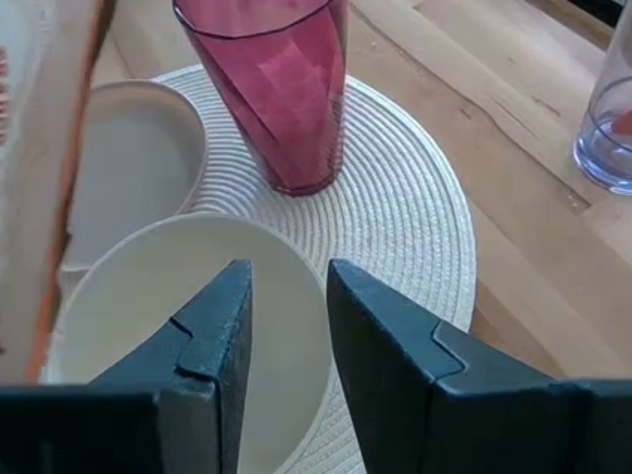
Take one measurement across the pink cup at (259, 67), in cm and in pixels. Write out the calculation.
Actual size ~ 7.7 cm
Edges: (204, 67), (345, 67)
Size in pixels = 345 - 204 = 141 px
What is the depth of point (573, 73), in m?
0.359
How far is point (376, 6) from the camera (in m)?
0.446
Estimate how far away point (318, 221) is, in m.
0.339
